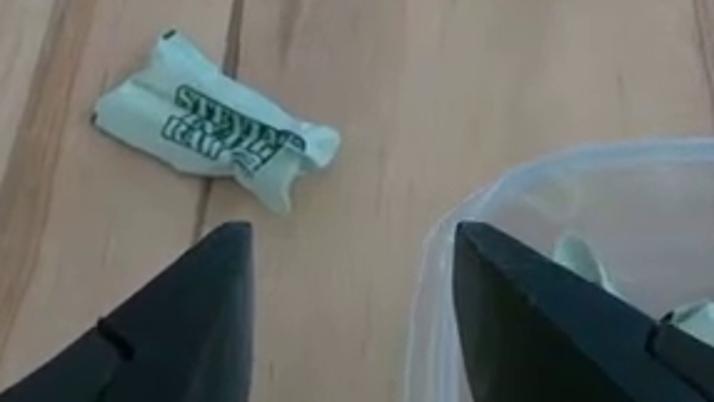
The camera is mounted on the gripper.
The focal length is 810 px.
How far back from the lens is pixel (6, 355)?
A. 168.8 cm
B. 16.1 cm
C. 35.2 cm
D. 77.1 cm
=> B. 16.1 cm
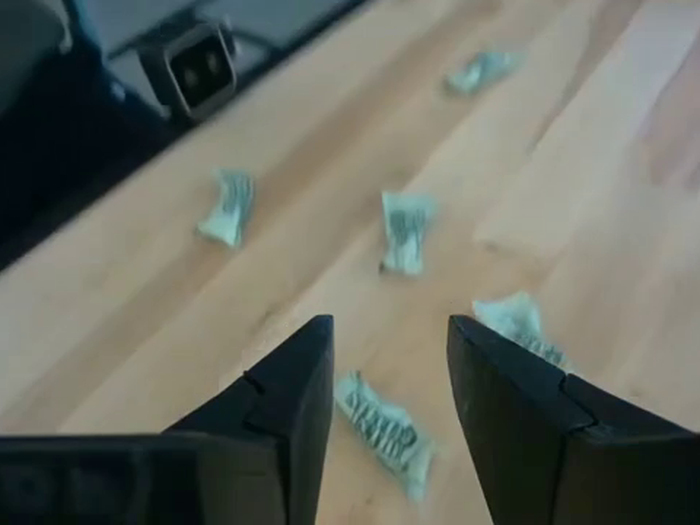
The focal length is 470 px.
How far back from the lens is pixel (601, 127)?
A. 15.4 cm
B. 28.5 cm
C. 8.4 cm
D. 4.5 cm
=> B. 28.5 cm
